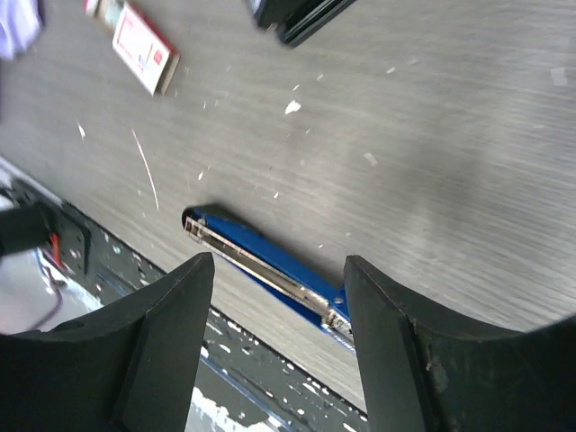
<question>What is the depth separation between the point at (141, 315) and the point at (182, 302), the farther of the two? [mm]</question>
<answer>23 mm</answer>
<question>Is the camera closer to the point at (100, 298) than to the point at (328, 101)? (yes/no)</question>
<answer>No</answer>
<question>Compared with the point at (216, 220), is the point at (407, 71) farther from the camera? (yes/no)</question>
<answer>No</answer>
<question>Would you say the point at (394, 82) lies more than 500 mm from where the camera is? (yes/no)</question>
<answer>No</answer>
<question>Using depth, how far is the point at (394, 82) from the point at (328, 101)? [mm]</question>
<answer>42 mm</answer>
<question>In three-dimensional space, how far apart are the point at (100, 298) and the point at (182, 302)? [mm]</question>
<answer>402 mm</answer>
